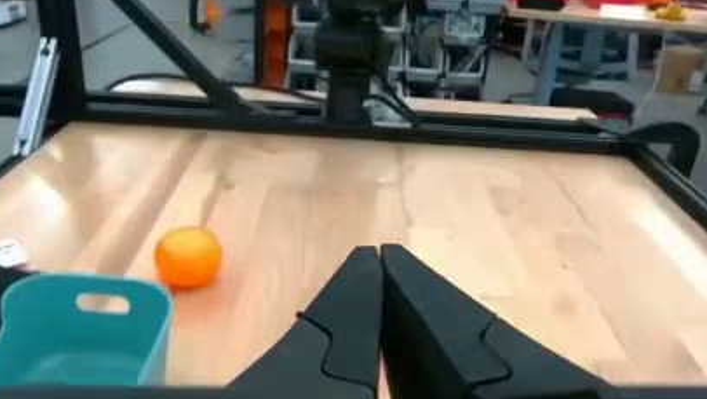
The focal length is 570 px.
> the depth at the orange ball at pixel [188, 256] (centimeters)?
42.3
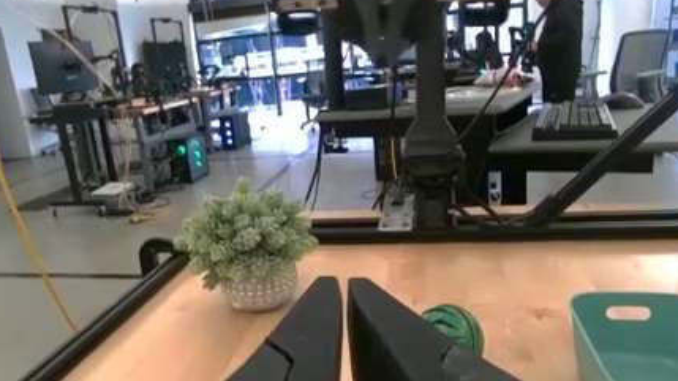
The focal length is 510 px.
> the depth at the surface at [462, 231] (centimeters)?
76.1
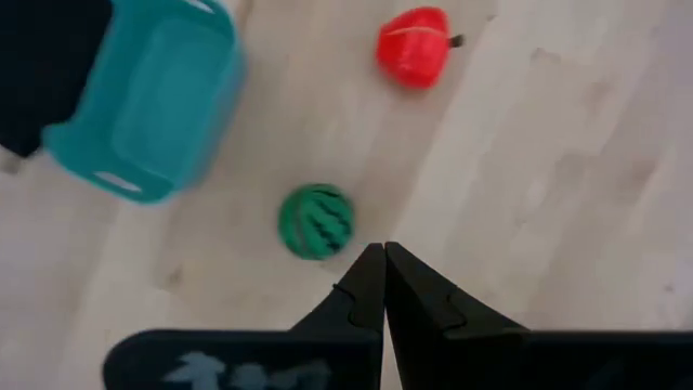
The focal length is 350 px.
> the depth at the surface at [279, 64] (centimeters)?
30.4
